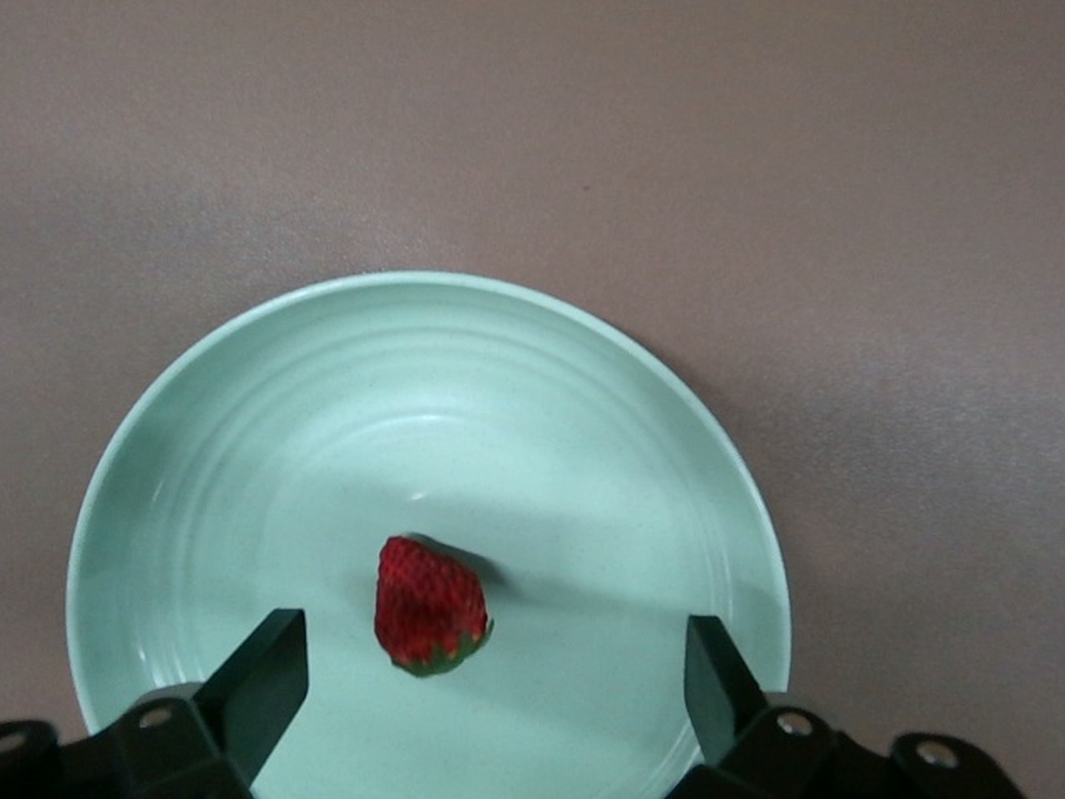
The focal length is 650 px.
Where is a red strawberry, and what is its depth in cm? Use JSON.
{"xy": [430, 623], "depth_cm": 17.2}
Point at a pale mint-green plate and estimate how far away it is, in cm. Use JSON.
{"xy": [468, 411], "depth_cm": 18.8}
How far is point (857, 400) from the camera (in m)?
0.187
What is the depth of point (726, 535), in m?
0.175
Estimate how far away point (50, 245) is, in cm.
19.6
